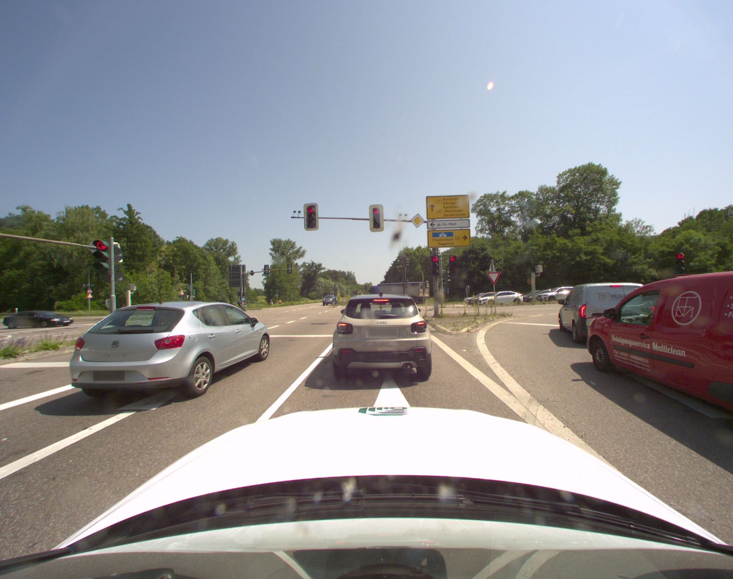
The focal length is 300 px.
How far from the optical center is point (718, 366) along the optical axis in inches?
123

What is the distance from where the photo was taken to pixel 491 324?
13.4 meters

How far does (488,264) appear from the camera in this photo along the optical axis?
173ft

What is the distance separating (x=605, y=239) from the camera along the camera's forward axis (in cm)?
4533

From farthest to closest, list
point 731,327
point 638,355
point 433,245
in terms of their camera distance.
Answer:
1. point 433,245
2. point 638,355
3. point 731,327

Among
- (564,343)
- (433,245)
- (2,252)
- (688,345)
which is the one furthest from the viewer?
(2,252)

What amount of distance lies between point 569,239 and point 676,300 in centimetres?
5482

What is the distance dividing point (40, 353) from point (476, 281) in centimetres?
5272

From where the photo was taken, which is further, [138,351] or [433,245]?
[433,245]

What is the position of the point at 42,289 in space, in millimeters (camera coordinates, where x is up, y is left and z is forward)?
(-140, 69005, 66871)

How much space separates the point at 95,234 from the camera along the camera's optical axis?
214 feet

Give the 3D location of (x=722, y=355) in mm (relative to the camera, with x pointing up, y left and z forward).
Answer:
(-715, -3895, 3094)

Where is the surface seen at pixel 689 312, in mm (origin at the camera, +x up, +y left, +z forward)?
(-291, -4090, 3606)

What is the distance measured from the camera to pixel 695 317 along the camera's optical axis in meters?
3.52

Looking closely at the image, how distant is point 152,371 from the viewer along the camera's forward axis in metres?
4.13

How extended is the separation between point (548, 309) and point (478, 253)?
35.1 m

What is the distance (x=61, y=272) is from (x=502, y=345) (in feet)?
286

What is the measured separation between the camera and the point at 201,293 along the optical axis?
7888 cm

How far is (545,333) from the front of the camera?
10.6 m

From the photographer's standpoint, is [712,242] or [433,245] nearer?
[433,245]

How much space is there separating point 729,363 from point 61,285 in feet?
279

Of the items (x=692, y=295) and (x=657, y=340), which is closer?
(x=692, y=295)

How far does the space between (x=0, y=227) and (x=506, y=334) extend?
389ft
